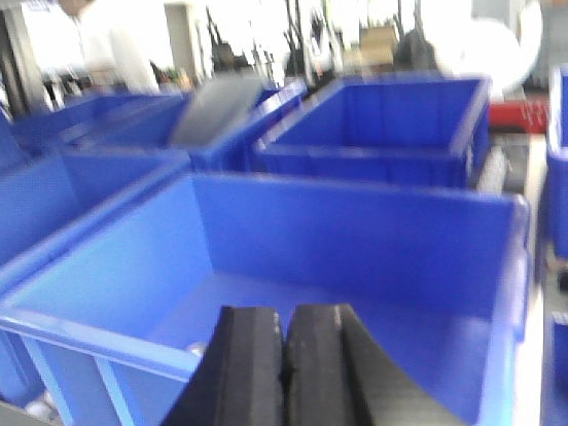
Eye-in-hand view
1. In three-dimensional space, how far apart are the spot at (249, 394) and the spot at (430, 361)? (Unit: cm) Answer in JSON.
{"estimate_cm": 53.2}
2. Depth-wise, which is further back, the spot at (484, 202) or the spot at (127, 117)? Answer in JSON.
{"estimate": "spot at (127, 117)"}
3. Quick one: the spot at (430, 361) nearer the lens than the spot at (111, 142)? Answer in JSON.
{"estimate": true}
4. Would you say the spot at (163, 125) or the spot at (249, 394) is farther from the camera? Answer in JSON.
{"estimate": "spot at (163, 125)"}
5. How much distance separates the camera from the spot at (559, 213)? (Unit: cm) Answer in JSON.
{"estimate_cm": 69.9}
6. I'm wondering how far the spot at (127, 117) is from the spot at (111, 142). (Unit: cm) Answer in JSON.
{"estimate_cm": 10.5}
7. Roughly how far is the spot at (484, 202) from the spot at (559, 213) in the actual scene? (Unit: cm) Answer in JSON.
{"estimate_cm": 20.7}
